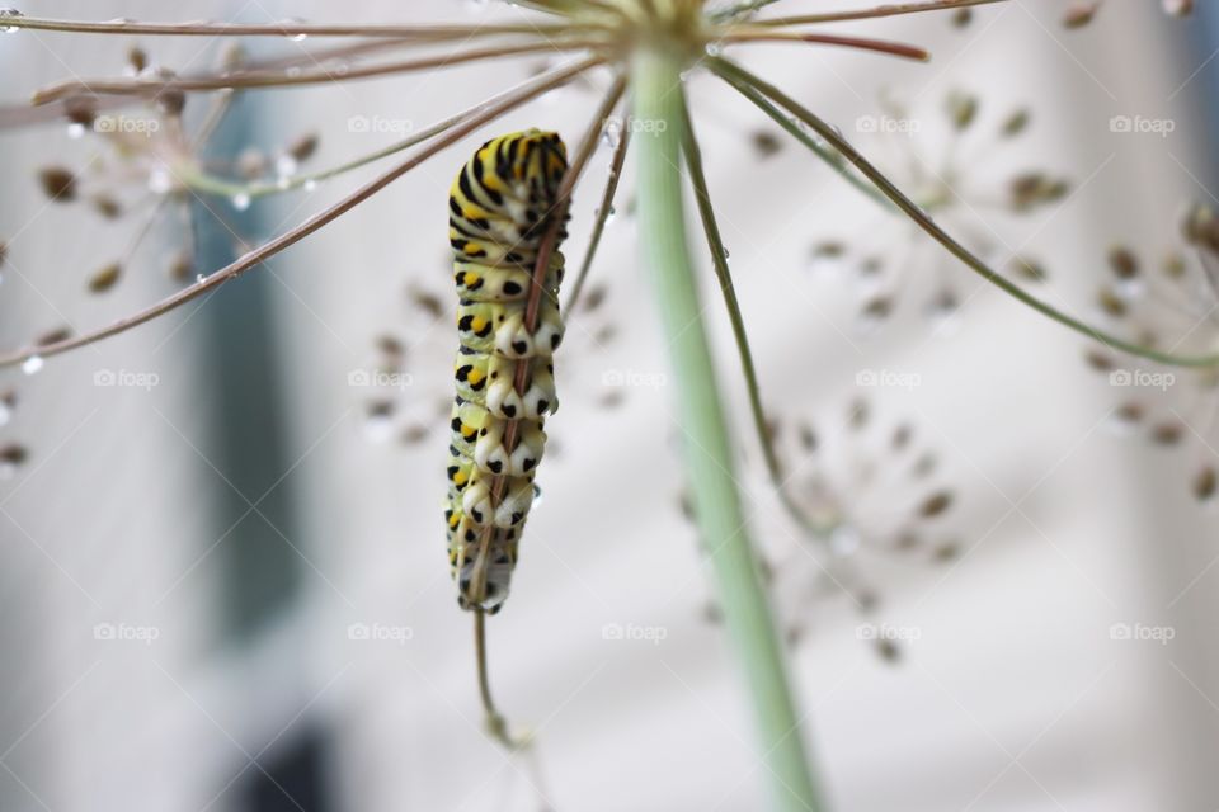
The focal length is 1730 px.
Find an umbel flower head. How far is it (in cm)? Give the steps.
Pixel: (852, 517)
Endpoints: (796, 643), (888, 423)
Span in the image = sqrt((888 - 796)**2 + (643 - 423)**2) = 238 px
True span ~ 2.2 cm
Depth = focal length * true span / span in the image = 1730 * 2.2 / 238 = 16.0 cm
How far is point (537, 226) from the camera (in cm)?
8.5
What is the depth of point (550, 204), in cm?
8.4
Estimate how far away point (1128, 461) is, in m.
0.211
